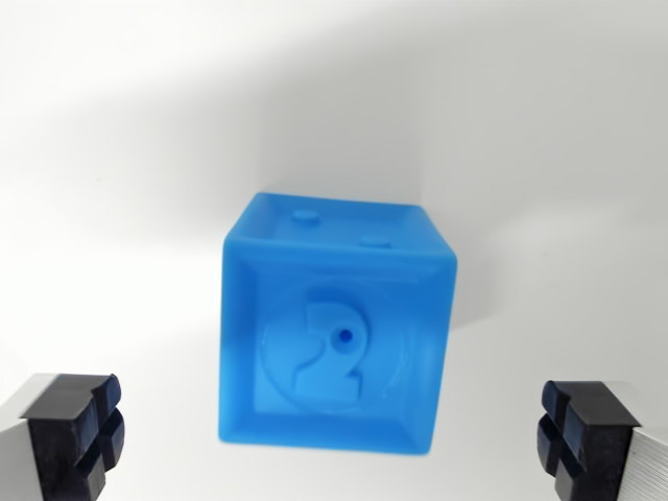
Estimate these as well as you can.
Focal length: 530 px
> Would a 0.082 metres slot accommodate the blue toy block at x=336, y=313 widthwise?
Yes.
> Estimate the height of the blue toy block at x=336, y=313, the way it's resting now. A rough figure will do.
0.05 metres.
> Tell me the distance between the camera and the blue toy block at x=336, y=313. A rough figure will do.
0.13 metres.
